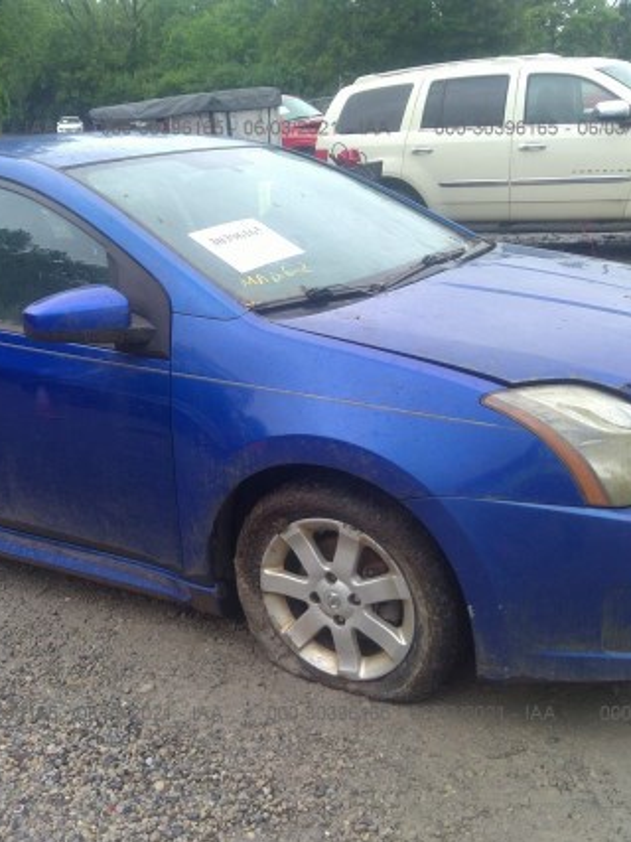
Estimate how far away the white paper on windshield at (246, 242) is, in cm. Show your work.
Endpoints: (189, 234), (303, 253)
Real size ~ 38.1 cm
Size in the image = sqrt((303 - 189)**2 + (253 - 234)**2) = 116 px
Focal length ~ 1050 px
Depth = focal length * real size / size in the image = 1050 * 38.1 / 116 = 344.9 cm
